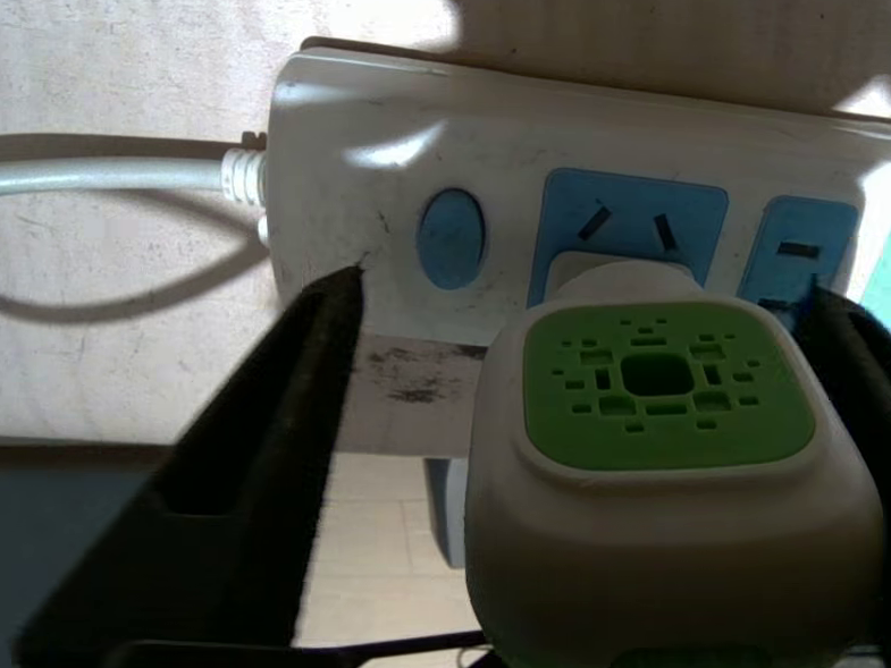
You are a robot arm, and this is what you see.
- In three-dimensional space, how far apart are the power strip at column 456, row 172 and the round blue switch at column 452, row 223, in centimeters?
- Taking depth into account, the power strip at column 456, row 172 and the round blue switch at column 452, row 223 are 1 centimeter apart.
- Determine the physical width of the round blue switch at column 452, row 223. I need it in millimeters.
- The round blue switch at column 452, row 223 is roughly 13 millimeters across.
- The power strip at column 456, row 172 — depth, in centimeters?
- From the lens, the power strip at column 456, row 172 is about 14 centimeters away.
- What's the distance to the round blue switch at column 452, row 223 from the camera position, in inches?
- The depth of the round blue switch at column 452, row 223 is 6 inches.
